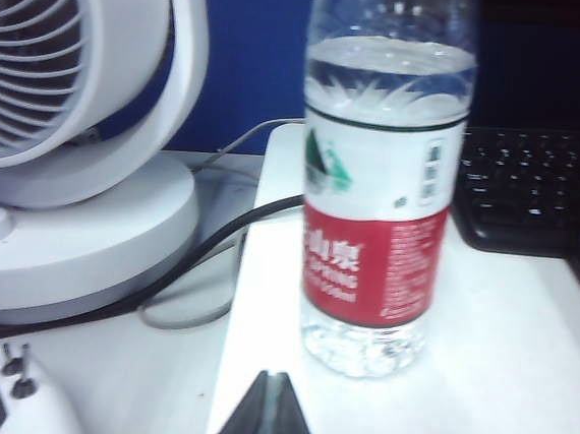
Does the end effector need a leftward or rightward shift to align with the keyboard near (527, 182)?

right

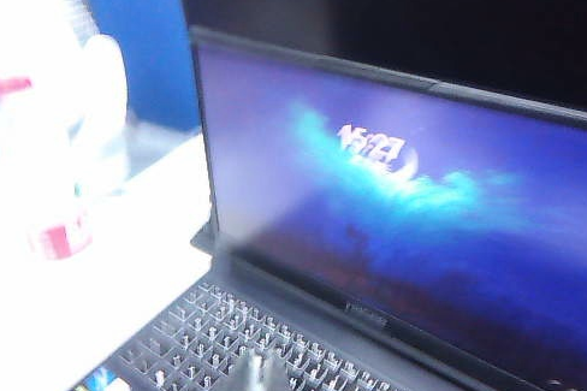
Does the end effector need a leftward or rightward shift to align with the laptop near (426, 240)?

right

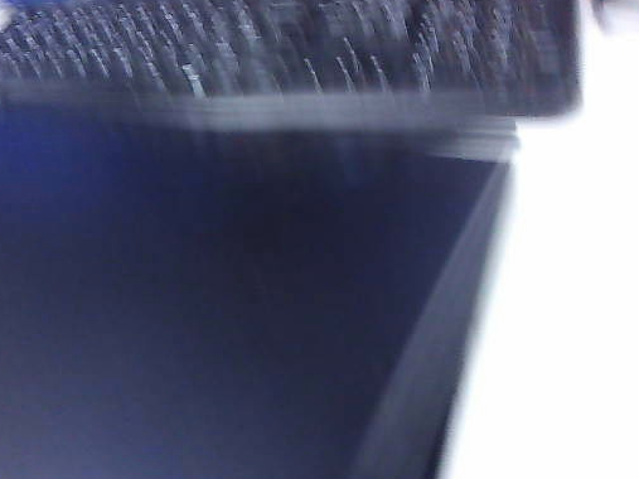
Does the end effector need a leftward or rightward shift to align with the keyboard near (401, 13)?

right

